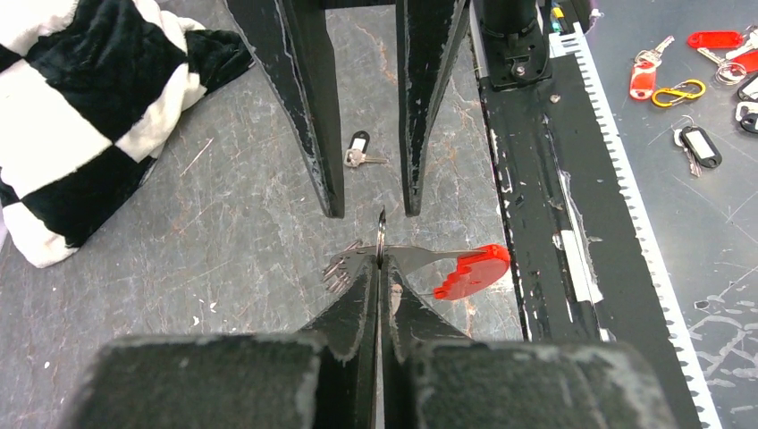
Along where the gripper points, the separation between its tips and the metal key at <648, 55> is 32.5 cm.
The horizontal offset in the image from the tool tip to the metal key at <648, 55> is 29.7 cm right.
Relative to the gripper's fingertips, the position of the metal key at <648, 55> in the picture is higher.
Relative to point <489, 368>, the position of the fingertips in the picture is higher.
